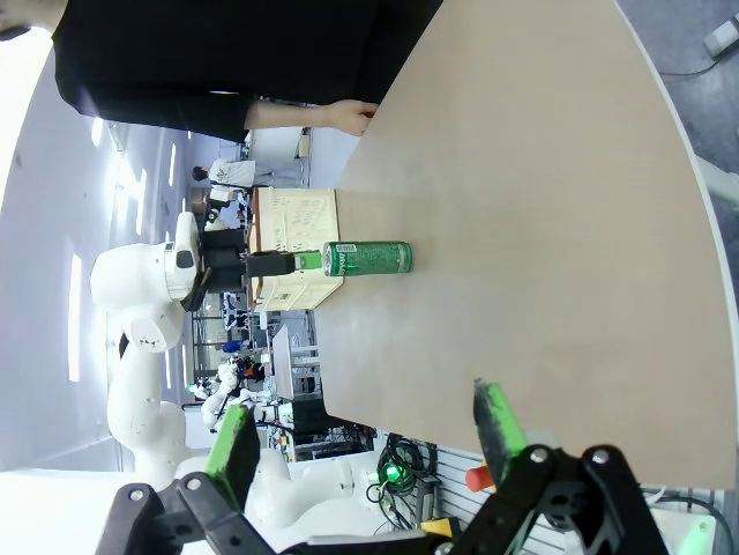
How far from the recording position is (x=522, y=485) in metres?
0.09

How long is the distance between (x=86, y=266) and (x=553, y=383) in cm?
432.2

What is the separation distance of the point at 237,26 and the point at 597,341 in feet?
2.52

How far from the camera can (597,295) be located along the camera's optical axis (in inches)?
12.65

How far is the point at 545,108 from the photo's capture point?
14.34 inches

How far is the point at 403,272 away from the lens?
2.160 ft

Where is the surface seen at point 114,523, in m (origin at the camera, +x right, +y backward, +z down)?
(-0.064, -0.078, 0.058)

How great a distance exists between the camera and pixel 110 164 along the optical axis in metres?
4.09

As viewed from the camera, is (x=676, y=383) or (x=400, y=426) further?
(x=400, y=426)

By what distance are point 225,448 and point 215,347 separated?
5.31m

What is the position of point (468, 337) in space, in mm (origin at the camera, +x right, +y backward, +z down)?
(117, -510, 61)

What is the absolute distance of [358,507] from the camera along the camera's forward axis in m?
1.01

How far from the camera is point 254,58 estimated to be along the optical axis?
0.71m

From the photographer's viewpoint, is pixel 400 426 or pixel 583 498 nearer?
pixel 583 498

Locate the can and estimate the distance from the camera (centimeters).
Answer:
(367, 258), 62.2 centimeters

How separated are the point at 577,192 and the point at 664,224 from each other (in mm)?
95

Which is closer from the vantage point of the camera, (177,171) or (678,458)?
(678,458)

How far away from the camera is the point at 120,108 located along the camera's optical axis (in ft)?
2.35
